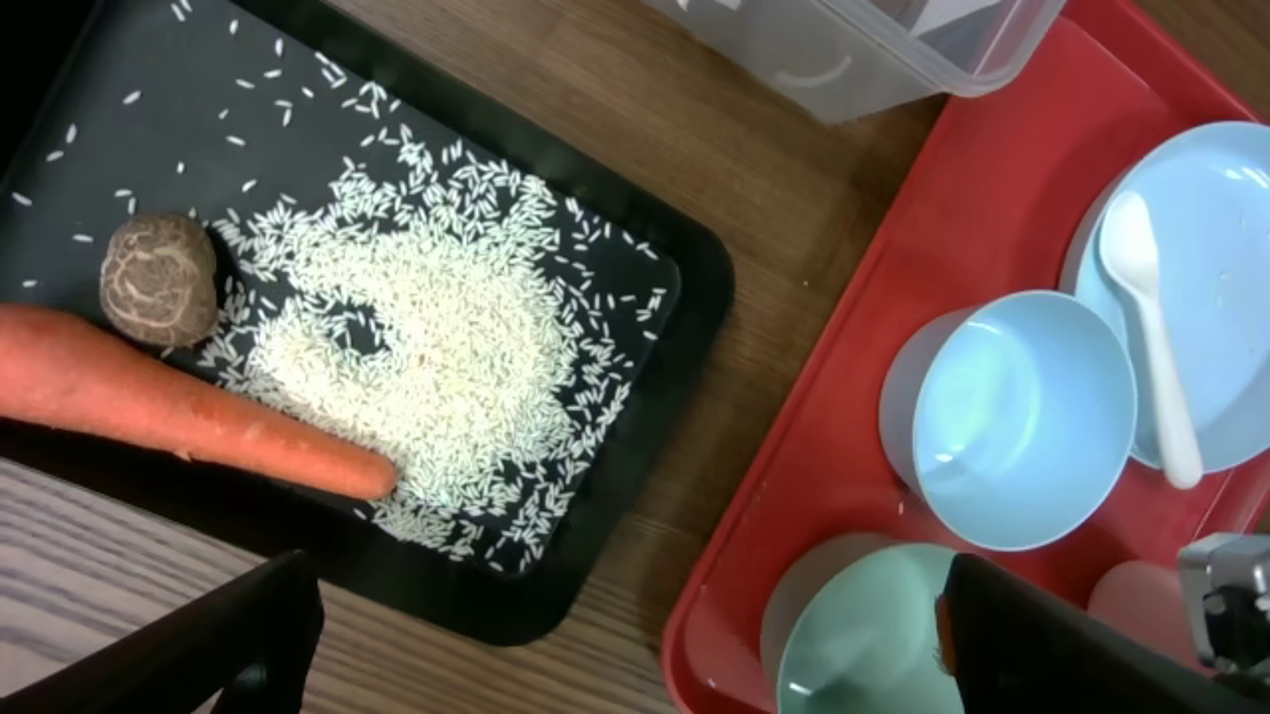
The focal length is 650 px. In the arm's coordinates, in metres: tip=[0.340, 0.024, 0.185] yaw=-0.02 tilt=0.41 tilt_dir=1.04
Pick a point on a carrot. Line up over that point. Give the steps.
Carrot: at (82, 385)
Where the gripper would land: (542, 392)
Offset right in the picture ~ -0.158 m
Offset up in the picture ~ 0.011 m
Picture right, in the arm's axes = (cos(yaw), sin(yaw)) = (cos(-0.02), sin(-0.02)) = (1.000, -0.020)
Picture up, in the arm's axes = (-sin(yaw), cos(yaw)) = (0.020, 1.000)
Move = offset right * picture right + offset up * picture up = -0.158 * (1.000, -0.020) + 0.011 * (0.020, 1.000) = (-0.158, 0.014) m
Goal = tip + move = (0.340, 0.024) + (-0.158, 0.014) = (0.182, 0.038) m
Length of the move = sqrt((-0.158)**2 + 0.014**2) = 0.159 m
Lined up before the move (within 0.02 m)? 0.159 >= 0.02, so no
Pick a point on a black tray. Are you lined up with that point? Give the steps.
Black tray: at (505, 611)
Where the gripper would land: (542, 392)
Offset right in the picture ~ -0.017 m
Offset up in the picture ~ -0.095 m
Picture right, in the arm's axes = (cos(yaw), sin(yaw)) = (cos(-0.02), sin(-0.02)) = (1.000, -0.020)
Picture up, in the arm's axes = (-sin(yaw), cos(yaw)) = (0.020, 1.000)
Move = offset right * picture right + offset up * picture up = -0.017 * (1.000, -0.020) + (-0.095) * (0.020, 1.000) = (-0.019, -0.095) m
Goal = tip + move = (0.340, 0.024) + (-0.019, -0.095) = (0.321, -0.071) m
Length of the move = sqrt((-0.019)**2 + (-0.095)**2) = 0.097 m
Lined up (within 0.02 m)? 0.097 >= 0.02, so no
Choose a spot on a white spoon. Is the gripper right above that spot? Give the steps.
White spoon: at (1126, 238)
Where the gripper would land: (542, 392)
Offset right in the picture ~ 0.295 m
Offset up in the picture ~ 0.075 m
Picture right, in the arm's axes = (cos(yaw), sin(yaw)) = (cos(-0.02), sin(-0.02)) = (1.000, -0.020)
Picture up, in the arm's axes = (-sin(yaw), cos(yaw)) = (0.020, 1.000)
Move = offset right * picture right + offset up * picture up = 0.295 * (1.000, -0.020) + 0.075 * (0.020, 1.000) = (0.296, 0.069) m
Goal = tip + move = (0.340, 0.024) + (0.296, 0.069) = (0.636, 0.093) m
Length of the move = sqrt(0.296**2 + 0.069**2) = 0.304 m
Lined up (within 0.02 m)? 0.304 >= 0.02, so no
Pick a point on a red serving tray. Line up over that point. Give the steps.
Red serving tray: at (1028, 147)
Where the gripper would land: (542, 392)
Offset right in the picture ~ 0.245 m
Offset up in the picture ~ 0.121 m
Picture right, in the arm's axes = (cos(yaw), sin(yaw)) = (cos(-0.02), sin(-0.02)) = (1.000, -0.020)
Picture up, in the arm's axes = (-sin(yaw), cos(yaw)) = (0.020, 1.000)
Move = offset right * picture right + offset up * picture up = 0.245 * (1.000, -0.020) + 0.121 * (0.020, 1.000) = (0.247, 0.116) m
Goal = tip + move = (0.340, 0.024) + (0.247, 0.116) = (0.587, 0.140) m
Length of the move = sqrt(0.247**2 + 0.116**2) = 0.273 m
Lined up before the move (within 0.02 m)? 0.273 >= 0.02, so no
